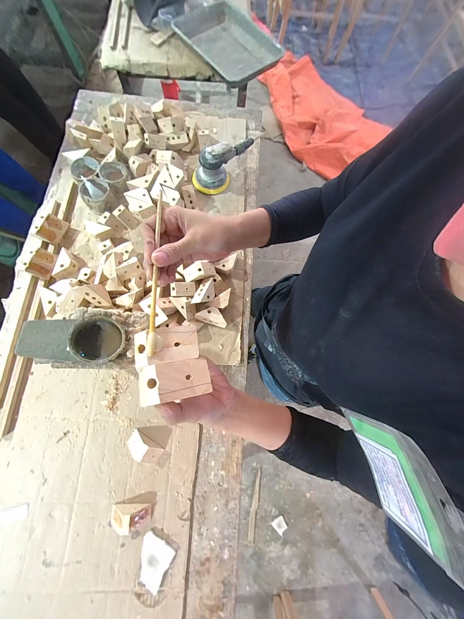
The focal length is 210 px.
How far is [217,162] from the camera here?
0.613 meters

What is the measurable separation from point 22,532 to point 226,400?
610 millimetres

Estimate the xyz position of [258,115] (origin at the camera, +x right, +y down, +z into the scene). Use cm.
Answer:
(9.8, -72.4, 78.4)

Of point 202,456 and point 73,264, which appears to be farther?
point 73,264

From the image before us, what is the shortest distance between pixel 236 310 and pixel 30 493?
638mm

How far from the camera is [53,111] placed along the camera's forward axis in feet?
5.686

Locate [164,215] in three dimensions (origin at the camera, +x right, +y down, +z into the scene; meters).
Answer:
(-0.080, -0.112, 0.249)

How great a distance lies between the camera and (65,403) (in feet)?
1.685

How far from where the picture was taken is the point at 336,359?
0.215 metres

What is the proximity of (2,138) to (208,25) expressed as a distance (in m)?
1.406

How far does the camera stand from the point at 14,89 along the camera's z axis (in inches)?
45.22

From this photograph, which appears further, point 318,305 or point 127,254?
point 127,254

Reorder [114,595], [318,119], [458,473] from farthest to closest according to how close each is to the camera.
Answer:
[318,119] > [114,595] > [458,473]

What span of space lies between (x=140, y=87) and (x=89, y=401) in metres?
2.463

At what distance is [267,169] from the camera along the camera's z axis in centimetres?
177.4

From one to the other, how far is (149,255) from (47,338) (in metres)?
0.286

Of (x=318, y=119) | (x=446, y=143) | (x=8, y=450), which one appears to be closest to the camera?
(x=446, y=143)

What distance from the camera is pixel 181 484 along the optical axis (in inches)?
19.24

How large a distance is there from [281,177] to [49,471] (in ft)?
7.086

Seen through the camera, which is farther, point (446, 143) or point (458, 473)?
point (446, 143)

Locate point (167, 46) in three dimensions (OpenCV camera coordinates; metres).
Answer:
(-0.274, -1.111, 0.885)

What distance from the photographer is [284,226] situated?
1.141 feet

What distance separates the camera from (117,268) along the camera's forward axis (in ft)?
1.735
